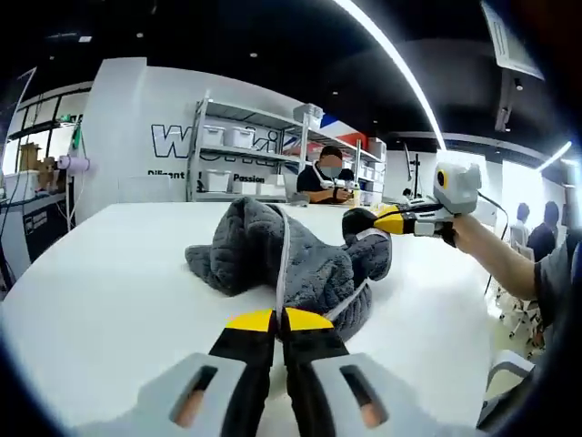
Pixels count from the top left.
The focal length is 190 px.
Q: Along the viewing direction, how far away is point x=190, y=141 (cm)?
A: 220.8 centimetres.
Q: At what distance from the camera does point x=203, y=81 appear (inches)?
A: 81.0 inches.
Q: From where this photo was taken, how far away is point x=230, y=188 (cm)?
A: 267.5 centimetres.
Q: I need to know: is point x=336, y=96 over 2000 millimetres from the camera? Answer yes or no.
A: Yes.
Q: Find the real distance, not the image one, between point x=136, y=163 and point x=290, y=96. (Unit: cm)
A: 283.5 centimetres.
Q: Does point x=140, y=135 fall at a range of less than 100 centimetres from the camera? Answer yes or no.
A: No.
